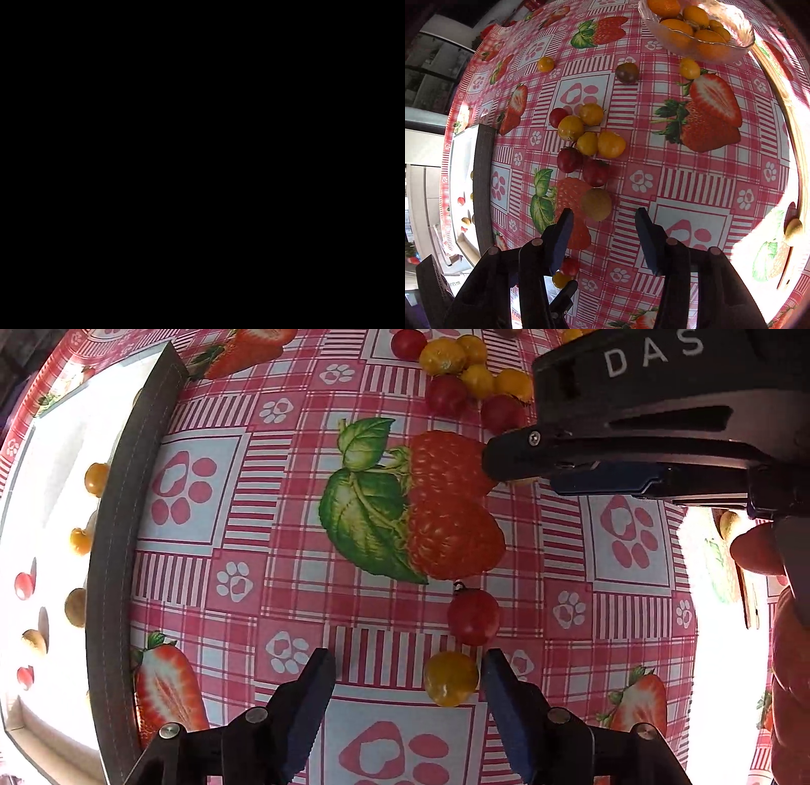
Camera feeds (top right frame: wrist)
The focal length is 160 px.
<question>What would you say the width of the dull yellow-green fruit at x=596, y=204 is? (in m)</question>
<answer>0.025 m.</answer>
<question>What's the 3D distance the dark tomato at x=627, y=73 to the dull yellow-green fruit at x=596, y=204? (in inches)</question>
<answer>4.6 in.</answer>
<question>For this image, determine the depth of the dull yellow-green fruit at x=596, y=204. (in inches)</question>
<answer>4.6 in.</answer>
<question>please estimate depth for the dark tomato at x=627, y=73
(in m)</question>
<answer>0.117 m.</answer>
